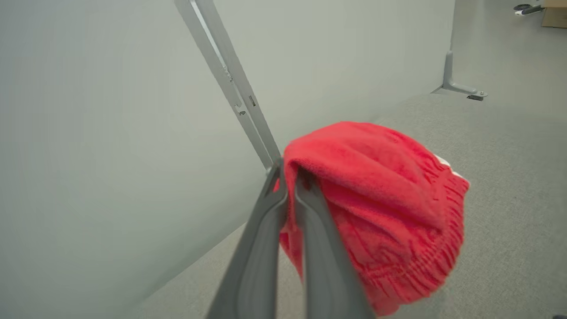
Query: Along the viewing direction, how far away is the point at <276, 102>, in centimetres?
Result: approximately 69.1 centimetres
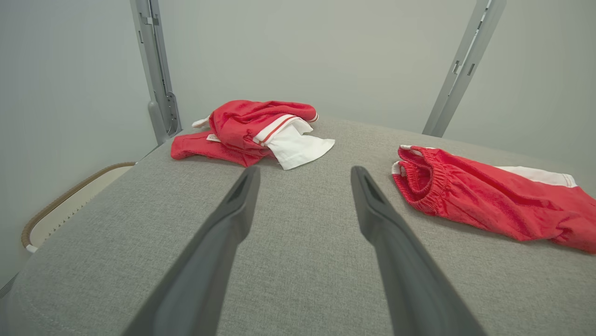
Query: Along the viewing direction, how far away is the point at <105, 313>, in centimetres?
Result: approximately 18.2 centimetres
